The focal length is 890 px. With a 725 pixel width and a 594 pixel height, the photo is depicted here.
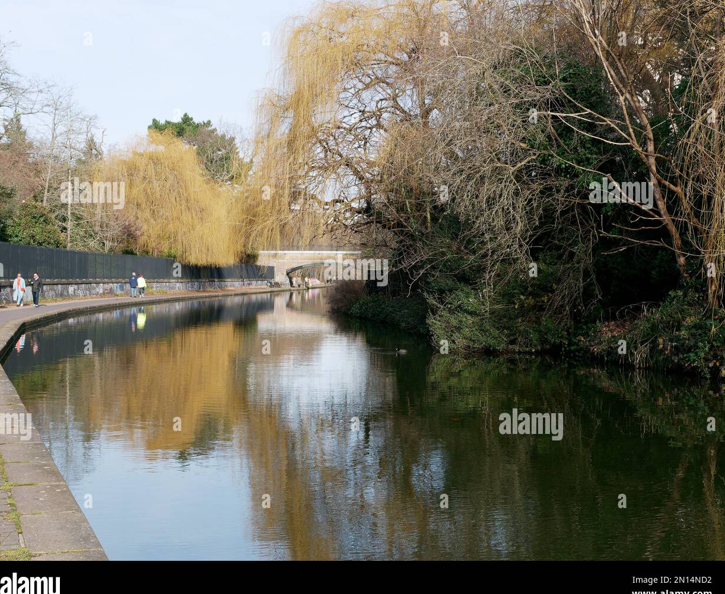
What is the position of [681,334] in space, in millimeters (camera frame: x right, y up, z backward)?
(5801, -675, -16152)

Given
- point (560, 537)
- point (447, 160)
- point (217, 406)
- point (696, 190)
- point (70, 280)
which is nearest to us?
point (560, 537)

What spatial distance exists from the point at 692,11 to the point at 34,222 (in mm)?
41272

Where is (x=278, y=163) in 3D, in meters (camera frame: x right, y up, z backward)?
(-2.55, 4.04, -26.85)

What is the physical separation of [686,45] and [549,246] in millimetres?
5288

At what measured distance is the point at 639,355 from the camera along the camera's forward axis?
17.3 meters

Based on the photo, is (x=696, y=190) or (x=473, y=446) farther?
(x=696, y=190)

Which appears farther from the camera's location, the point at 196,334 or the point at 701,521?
the point at 196,334

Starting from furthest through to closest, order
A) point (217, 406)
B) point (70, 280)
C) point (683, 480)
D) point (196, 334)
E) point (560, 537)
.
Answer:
point (70, 280) > point (196, 334) > point (217, 406) > point (683, 480) > point (560, 537)

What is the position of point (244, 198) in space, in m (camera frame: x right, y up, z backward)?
(-3.71, 3.11, -27.85)

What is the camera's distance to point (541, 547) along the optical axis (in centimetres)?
596

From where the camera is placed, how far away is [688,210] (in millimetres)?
15631

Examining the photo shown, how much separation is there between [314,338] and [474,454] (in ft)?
55.7

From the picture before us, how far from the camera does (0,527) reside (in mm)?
5746

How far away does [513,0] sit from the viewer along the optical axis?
2194 cm

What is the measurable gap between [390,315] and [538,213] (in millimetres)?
15595

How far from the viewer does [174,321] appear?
3326 centimetres

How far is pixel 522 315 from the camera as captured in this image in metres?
20.6

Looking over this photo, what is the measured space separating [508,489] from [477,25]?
52.4 feet

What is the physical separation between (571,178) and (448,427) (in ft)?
28.9

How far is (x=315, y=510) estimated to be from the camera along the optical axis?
682 centimetres

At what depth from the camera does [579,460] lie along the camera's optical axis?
29.4 feet

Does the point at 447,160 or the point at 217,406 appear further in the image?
the point at 447,160
